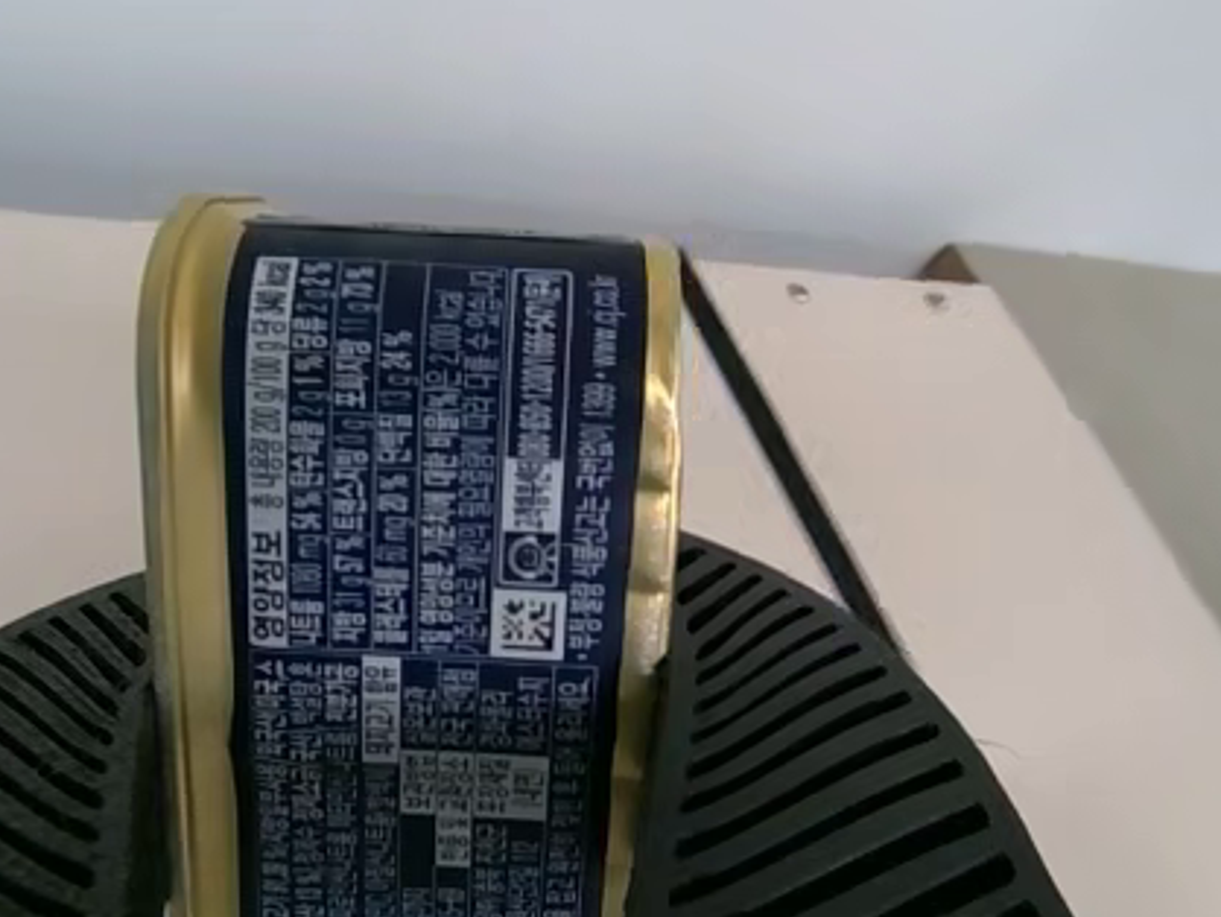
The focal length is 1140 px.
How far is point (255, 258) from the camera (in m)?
0.100
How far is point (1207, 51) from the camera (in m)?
0.737
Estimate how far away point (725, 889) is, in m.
0.082
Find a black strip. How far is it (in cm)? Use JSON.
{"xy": [828, 538], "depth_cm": 55.2}
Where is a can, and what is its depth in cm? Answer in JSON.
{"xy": [410, 430], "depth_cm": 10.0}
